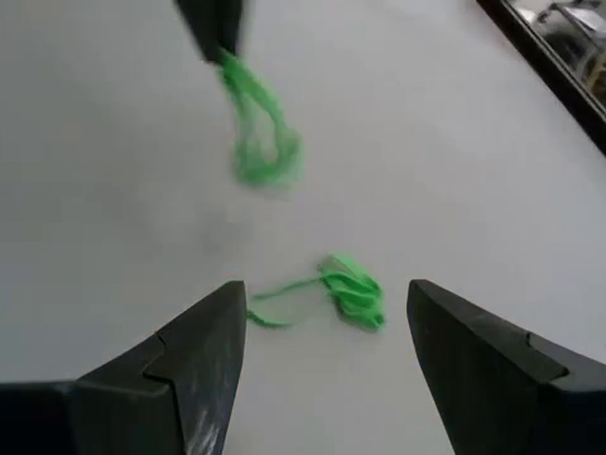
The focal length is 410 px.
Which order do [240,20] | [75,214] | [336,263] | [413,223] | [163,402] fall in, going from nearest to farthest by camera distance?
[163,402]
[240,20]
[75,214]
[336,263]
[413,223]

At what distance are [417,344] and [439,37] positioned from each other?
0.43 meters

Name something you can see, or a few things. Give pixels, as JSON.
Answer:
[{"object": "green rubber band", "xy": [255, 127]}]

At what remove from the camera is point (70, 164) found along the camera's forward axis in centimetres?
22.6

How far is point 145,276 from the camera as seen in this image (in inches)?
8.23

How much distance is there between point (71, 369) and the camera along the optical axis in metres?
0.18

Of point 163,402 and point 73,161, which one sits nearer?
point 163,402

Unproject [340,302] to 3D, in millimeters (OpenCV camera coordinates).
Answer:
(21, 43, 237)

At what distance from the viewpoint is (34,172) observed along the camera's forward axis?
0.22 m

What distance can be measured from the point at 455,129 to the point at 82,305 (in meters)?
0.32

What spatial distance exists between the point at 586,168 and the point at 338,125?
0.26 metres

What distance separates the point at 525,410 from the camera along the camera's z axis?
63 mm

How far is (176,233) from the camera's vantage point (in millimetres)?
227

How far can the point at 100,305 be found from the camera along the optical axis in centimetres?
19.4

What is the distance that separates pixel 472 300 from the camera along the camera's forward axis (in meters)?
0.27

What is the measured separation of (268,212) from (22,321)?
139 mm

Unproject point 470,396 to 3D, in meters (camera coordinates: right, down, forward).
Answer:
(0.031, 0.032, 0.078)

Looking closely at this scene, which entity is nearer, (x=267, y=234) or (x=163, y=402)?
(x=163, y=402)
